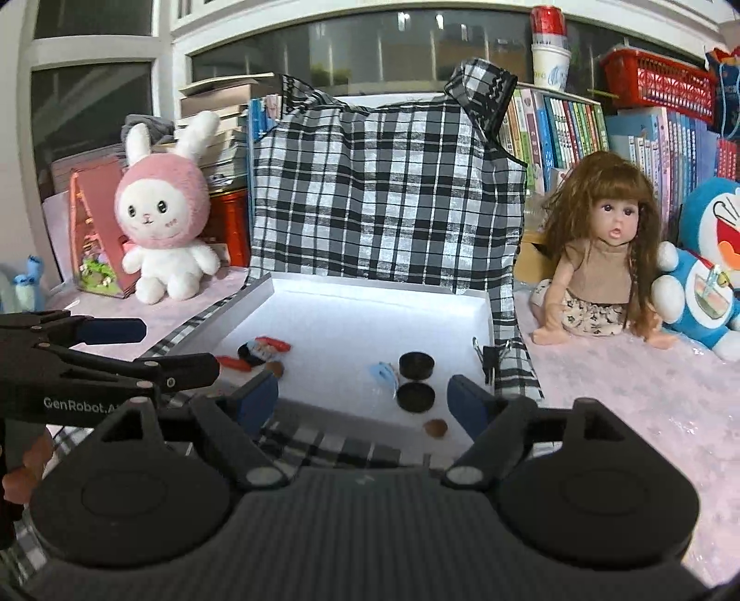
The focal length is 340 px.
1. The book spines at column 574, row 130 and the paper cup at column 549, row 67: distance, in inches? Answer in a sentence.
A string stretched from the book spines at column 574, row 130 to the paper cup at column 549, row 67 would measure 5.5 in.
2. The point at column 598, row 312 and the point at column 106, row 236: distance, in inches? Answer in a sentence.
A string stretched from the point at column 598, row 312 to the point at column 106, row 236 would measure 30.6 in.
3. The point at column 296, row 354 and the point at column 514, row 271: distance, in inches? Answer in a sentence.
A string stretched from the point at column 296, row 354 to the point at column 514, row 271 would measure 13.1 in.
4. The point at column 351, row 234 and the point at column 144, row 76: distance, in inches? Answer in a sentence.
A string stretched from the point at column 351, row 234 to the point at column 144, row 76 would measure 30.3 in.
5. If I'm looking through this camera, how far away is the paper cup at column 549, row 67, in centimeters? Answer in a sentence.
Relative to the camera, the paper cup at column 549, row 67 sits at a depth of 44.3 cm.
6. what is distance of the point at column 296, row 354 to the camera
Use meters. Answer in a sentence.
The range from the camera to the point at column 296, row 354 is 0.363 m.
